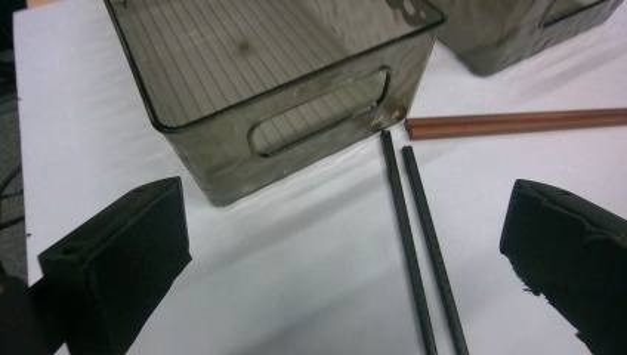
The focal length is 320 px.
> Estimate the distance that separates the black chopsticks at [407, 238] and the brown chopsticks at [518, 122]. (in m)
Approximately 0.121 m
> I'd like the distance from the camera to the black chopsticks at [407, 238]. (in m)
Approximately 0.184 m
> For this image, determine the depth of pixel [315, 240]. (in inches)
Approximately 7.4 in
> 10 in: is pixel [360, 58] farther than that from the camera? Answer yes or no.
No
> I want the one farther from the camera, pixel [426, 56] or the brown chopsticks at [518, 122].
The brown chopsticks at [518, 122]
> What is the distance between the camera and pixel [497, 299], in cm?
Approximately 17.0 cm
